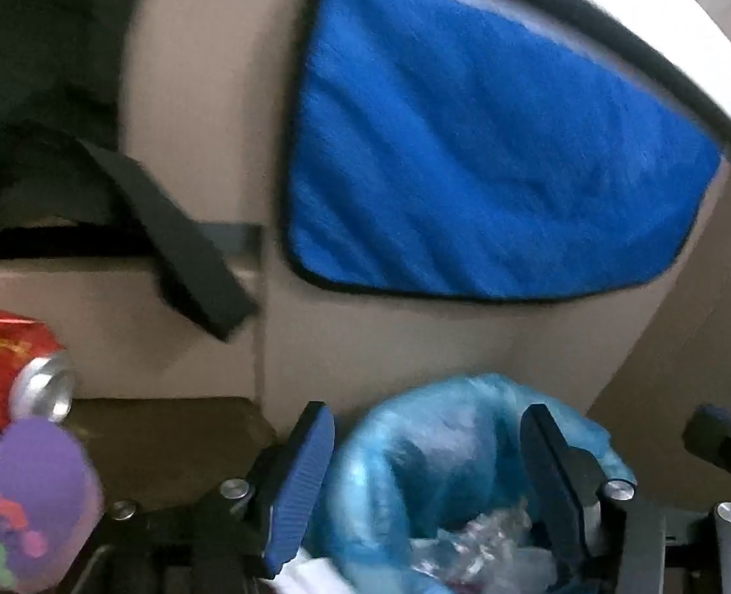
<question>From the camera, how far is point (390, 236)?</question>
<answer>Roughly 20.5 cm</answer>
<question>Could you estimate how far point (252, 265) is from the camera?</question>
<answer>Roughly 21.3 cm</answer>
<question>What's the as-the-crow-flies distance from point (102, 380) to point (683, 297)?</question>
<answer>Roughly 53.4 cm</answer>
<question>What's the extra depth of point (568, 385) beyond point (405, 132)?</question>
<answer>Roughly 21.9 cm</answer>
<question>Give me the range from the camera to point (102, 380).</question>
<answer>Roughly 22.7 cm</answer>
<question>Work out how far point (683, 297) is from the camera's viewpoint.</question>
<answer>Roughly 33.4 cm</answer>
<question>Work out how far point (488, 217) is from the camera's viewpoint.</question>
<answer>Roughly 21.5 cm</answer>
